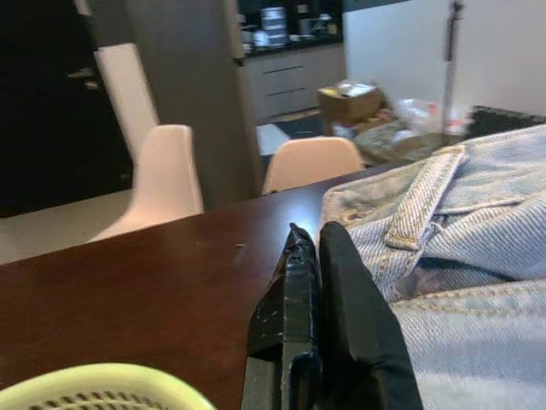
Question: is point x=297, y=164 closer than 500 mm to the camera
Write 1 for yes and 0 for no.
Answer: 0

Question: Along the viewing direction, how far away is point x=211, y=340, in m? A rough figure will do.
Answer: about 0.39 m

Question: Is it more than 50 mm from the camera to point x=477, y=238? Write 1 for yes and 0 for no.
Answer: 1

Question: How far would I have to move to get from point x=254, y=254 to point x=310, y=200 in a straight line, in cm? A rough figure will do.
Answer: about 19 cm

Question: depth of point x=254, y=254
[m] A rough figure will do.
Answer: about 0.52 m

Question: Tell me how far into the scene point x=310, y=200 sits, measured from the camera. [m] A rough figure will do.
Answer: about 0.66 m

